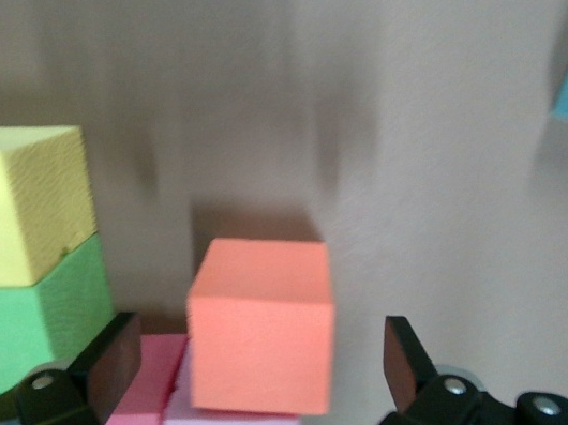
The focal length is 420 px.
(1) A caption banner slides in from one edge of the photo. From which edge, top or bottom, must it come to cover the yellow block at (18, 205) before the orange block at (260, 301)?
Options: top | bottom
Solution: top
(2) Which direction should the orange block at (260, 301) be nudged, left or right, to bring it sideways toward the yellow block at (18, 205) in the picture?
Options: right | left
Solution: left
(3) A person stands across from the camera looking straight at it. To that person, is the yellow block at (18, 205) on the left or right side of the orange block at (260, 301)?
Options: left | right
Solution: right
